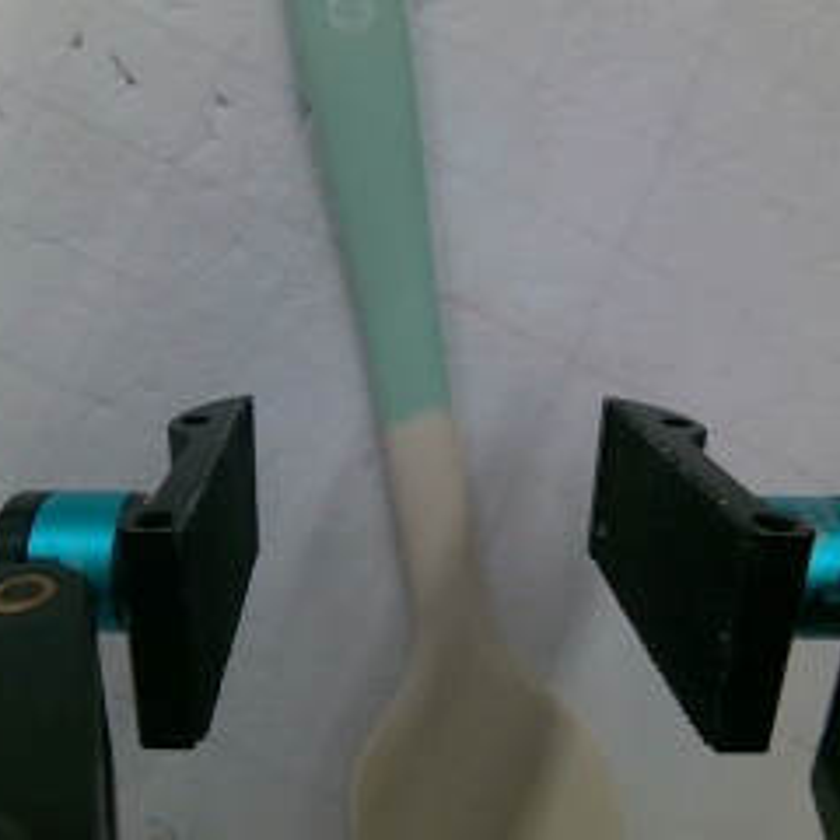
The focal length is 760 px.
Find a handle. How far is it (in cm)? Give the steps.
Location: (351, 40)
Edge pixels: (337, 214), (423, 200)
Size in pixels = sqrt((423 - 337)^2 + (214 - 200)^2) = 87 px
Real size: about 1.4 cm
Depth = focal length * real size / size in pixels = 760 * 1.4 / 87 = 12.2 cm
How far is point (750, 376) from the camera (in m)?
0.13
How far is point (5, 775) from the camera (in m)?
0.05
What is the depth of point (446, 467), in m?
0.12
